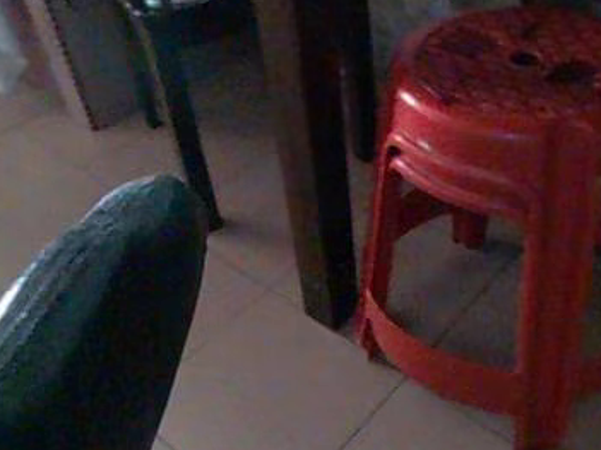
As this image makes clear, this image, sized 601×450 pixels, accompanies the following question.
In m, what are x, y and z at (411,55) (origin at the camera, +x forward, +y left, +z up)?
(0.729, -0.120, 0.183)

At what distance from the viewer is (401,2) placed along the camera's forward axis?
108.1cm

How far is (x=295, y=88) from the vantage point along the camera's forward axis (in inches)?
29.88

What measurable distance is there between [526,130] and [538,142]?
0.60 inches

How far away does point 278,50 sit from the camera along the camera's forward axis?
0.740 metres

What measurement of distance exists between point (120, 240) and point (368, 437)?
0.852 metres

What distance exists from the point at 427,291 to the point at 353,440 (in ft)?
0.820

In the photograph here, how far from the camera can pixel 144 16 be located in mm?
958

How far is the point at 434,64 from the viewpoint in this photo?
2.326ft

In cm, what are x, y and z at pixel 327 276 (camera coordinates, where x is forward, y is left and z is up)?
(94.2, -3.9, -6.7)

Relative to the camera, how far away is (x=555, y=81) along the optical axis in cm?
65.6

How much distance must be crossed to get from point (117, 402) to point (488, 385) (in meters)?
0.777

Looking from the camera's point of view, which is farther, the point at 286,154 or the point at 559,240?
the point at 286,154

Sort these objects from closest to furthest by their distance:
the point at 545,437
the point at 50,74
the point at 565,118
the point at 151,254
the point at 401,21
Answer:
the point at 151,254, the point at 565,118, the point at 545,437, the point at 401,21, the point at 50,74

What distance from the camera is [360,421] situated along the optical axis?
90.0cm

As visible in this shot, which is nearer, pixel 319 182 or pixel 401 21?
pixel 319 182

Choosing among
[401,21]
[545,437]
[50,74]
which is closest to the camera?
[545,437]

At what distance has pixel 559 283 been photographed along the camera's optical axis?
667 mm

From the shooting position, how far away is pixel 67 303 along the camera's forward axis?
71 millimetres

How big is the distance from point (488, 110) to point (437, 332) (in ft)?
1.394

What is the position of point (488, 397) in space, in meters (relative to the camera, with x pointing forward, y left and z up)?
(0.806, -0.220, -0.200)

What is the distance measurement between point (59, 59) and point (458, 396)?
3.265 feet

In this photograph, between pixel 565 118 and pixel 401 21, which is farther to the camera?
pixel 401 21
